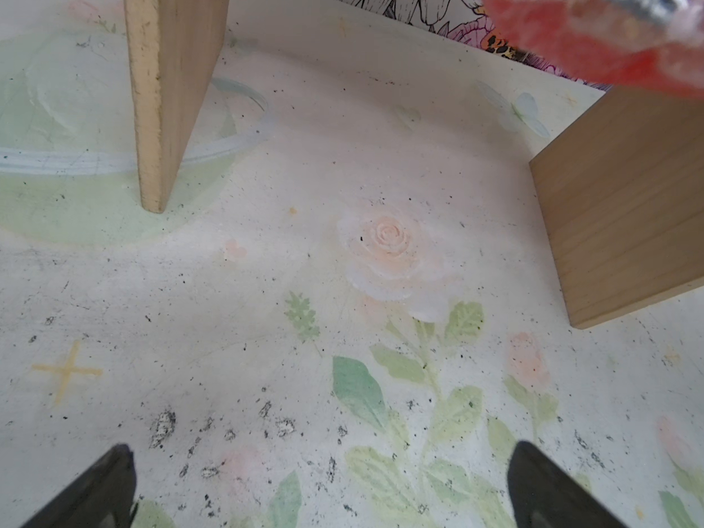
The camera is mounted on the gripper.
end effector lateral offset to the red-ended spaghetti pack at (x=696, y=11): Right by 7.1 cm
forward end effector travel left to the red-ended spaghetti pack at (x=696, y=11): 2.0 cm
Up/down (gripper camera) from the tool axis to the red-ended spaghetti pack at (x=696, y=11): Up
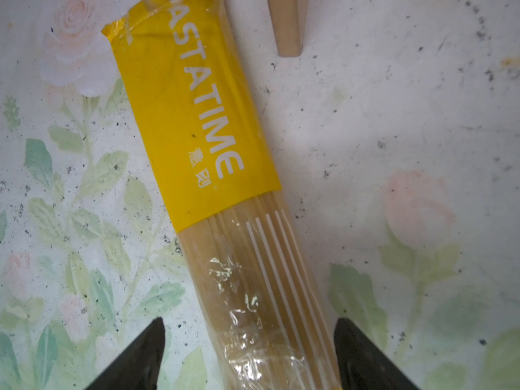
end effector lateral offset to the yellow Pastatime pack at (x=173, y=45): Left by 4.6 cm
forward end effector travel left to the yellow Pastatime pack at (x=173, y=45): 10.4 cm
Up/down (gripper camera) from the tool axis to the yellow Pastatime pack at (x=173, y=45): Up
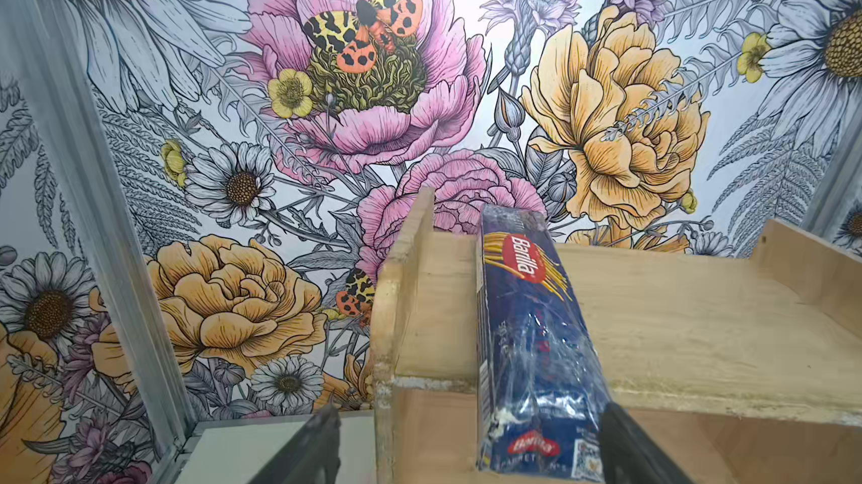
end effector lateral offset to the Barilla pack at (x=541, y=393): Right by 3.4 cm
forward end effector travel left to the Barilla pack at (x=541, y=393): 4.6 cm
